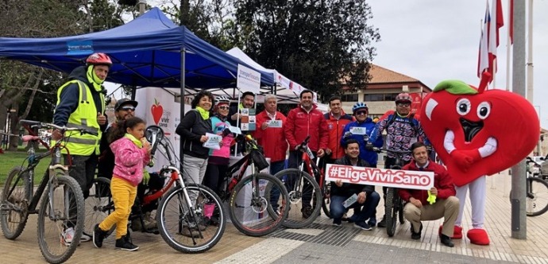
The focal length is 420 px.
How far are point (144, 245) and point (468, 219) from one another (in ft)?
18.4

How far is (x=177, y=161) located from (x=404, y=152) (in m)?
3.16

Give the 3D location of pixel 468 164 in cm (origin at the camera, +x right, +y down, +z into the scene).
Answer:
(245, 41, 525)

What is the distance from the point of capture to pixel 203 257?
416cm

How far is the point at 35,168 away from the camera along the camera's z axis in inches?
180

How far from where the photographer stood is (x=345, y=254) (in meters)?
4.57

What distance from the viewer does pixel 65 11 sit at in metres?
15.0

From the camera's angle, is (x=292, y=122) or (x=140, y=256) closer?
(x=140, y=256)

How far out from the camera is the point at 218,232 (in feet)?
14.3

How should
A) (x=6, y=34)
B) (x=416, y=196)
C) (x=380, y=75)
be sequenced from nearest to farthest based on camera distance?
(x=416, y=196) → (x=6, y=34) → (x=380, y=75)

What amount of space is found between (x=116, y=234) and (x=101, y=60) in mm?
1832

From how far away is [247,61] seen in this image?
9.22 m

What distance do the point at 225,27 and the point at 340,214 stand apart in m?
17.1

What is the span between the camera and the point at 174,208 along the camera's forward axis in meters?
4.41

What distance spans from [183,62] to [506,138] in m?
4.07

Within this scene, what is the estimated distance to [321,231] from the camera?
5.64 m

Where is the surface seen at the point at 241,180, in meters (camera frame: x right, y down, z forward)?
(-0.42, 0.63, 5.34)

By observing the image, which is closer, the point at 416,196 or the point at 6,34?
the point at 416,196

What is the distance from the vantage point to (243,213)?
542 cm

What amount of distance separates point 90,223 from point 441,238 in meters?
4.26

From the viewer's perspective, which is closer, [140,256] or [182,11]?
[140,256]

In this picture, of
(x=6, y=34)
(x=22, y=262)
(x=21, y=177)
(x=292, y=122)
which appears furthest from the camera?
(x=6, y=34)

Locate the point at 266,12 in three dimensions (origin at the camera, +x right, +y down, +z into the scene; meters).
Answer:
(-0.38, -6.05, 21.06)
